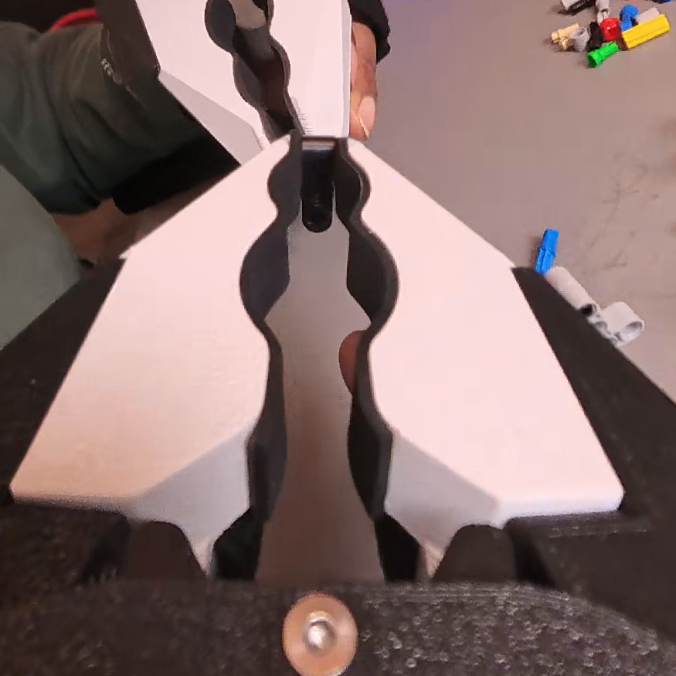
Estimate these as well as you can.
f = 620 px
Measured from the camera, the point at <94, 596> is 0.058 meters away.
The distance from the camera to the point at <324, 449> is 0.219 meters.
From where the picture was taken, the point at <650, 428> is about 0.075 meters away.
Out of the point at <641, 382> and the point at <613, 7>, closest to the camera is the point at <641, 382>.
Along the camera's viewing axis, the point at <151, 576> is 0.062 meters out.
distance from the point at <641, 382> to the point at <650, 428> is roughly 0.007 meters
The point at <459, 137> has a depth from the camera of 0.270 meters.
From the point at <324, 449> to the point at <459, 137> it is 0.148 meters.
